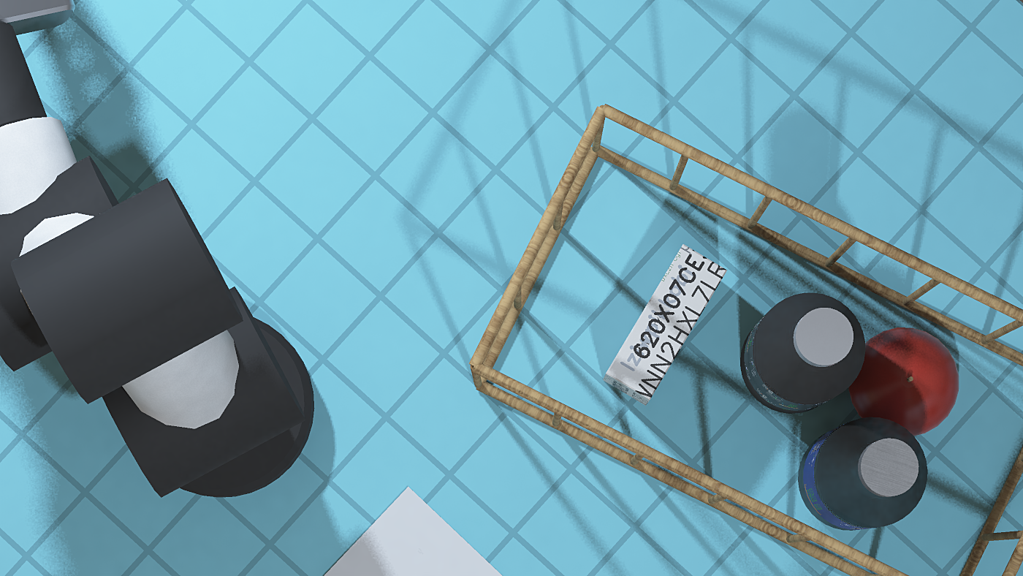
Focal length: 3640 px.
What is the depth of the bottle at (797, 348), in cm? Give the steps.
Actual span ≈ 5.9 cm
Opposite edges: (764, 315), (841, 392)
Span in the image = sqrt((841 - 764)^2 + (392 - 315)^2) = 109 px
Distance = focal length * actual span / span in the image = 3640 * 5.9 / 109 = 197.0 cm
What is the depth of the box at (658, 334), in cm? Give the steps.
Actual span ≈ 8.9 cm
Opposite edges: (624, 392), (704, 257)
Span in the image = sqrt((704 - 624)^2 + (392 - 257)^2) = 157 px
Distance = focal length * actual span / span in the image = 3640 * 8.9 / 157 = 206.3 cm
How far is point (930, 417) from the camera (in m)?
2.07
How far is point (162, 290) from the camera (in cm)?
178.1
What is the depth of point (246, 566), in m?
2.11
